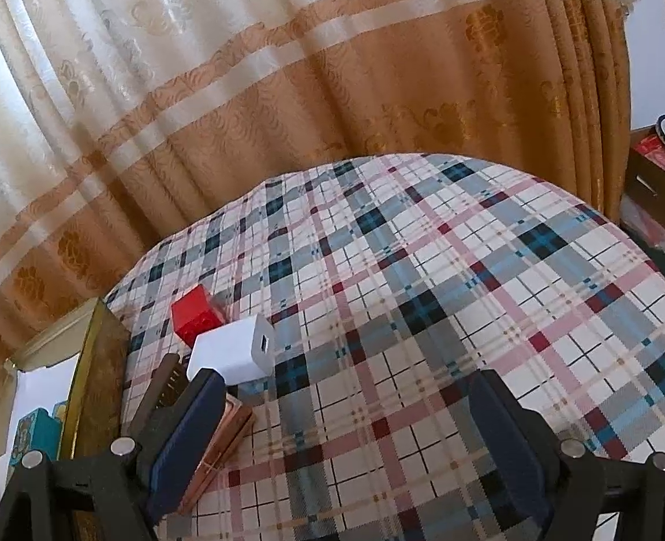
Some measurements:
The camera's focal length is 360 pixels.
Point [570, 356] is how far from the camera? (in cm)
12.4
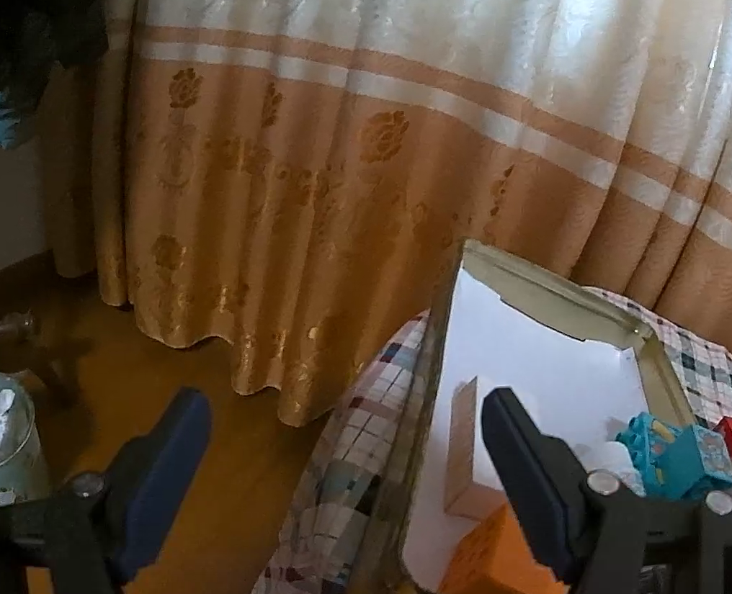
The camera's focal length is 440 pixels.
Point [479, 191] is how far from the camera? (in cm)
53.4
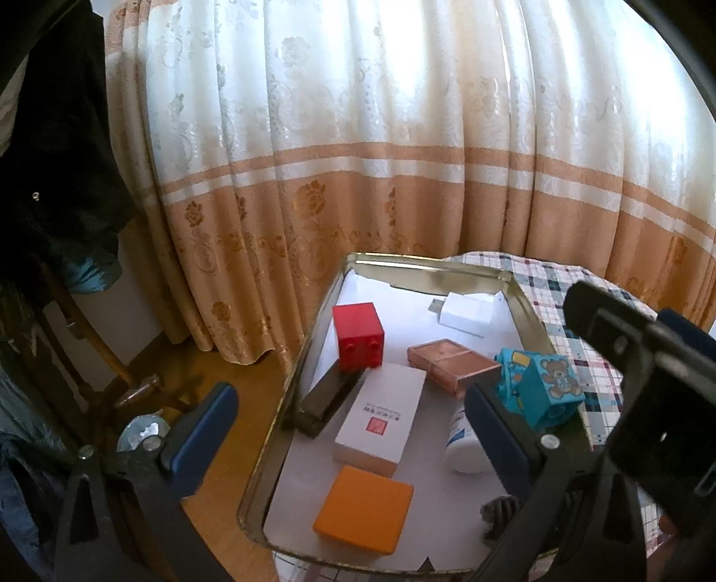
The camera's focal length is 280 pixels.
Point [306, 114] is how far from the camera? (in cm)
45.5
